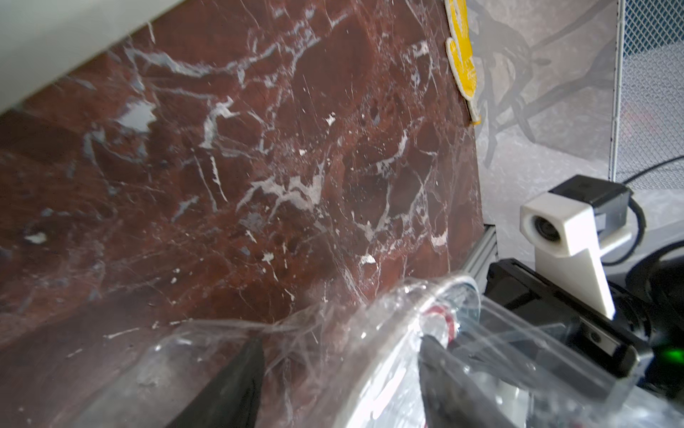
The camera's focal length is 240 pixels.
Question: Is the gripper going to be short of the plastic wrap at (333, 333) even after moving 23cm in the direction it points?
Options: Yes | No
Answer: No

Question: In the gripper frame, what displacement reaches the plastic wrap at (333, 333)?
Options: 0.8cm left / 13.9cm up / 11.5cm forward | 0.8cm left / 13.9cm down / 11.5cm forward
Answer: 0.8cm left / 13.9cm down / 11.5cm forward

